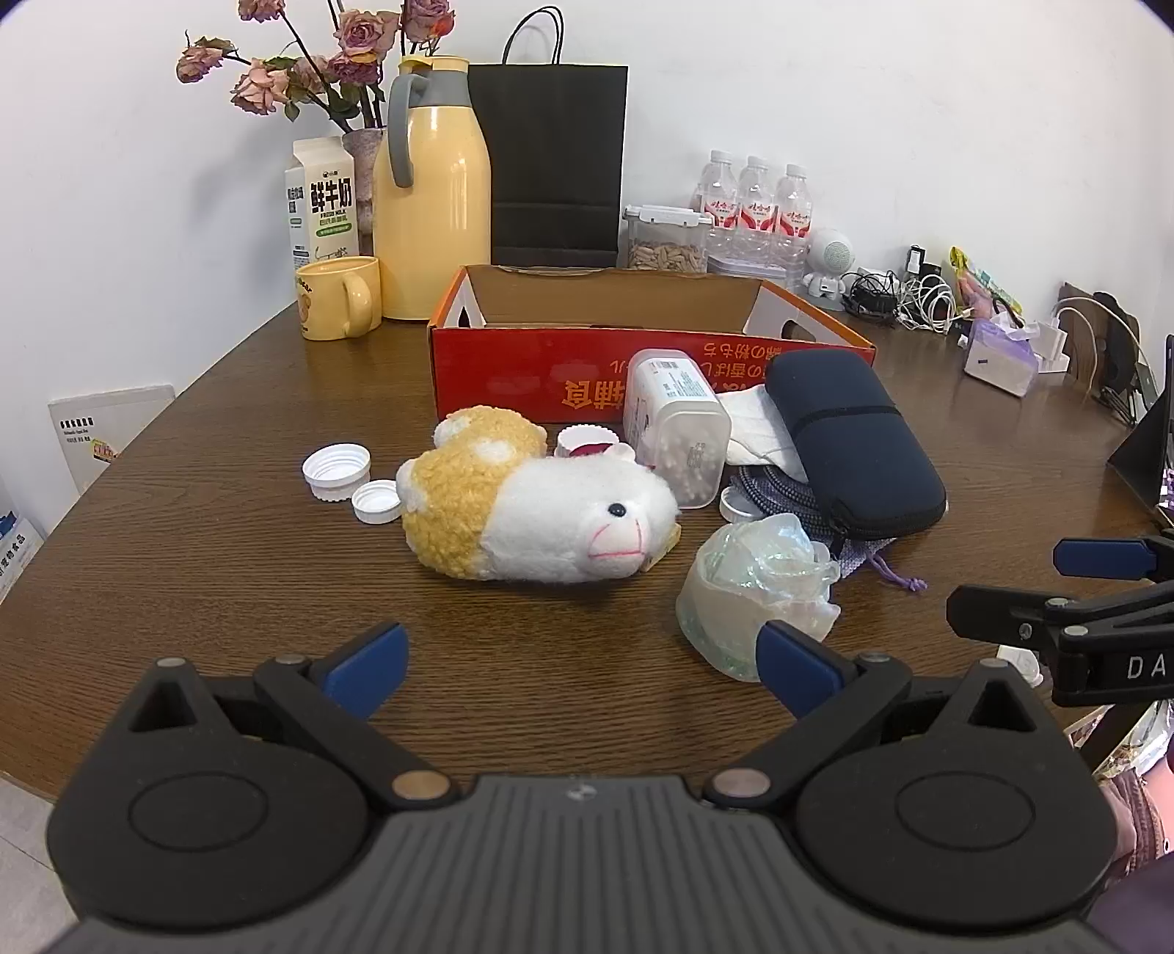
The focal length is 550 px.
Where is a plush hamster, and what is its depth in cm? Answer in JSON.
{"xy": [491, 508], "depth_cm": 21.9}
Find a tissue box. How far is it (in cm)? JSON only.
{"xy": [1004, 362], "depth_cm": 55.5}
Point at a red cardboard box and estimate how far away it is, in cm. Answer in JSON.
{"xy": [544, 346], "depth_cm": 34.7}
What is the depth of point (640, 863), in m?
0.05
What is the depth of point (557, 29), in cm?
57.7
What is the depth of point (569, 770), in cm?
17.3
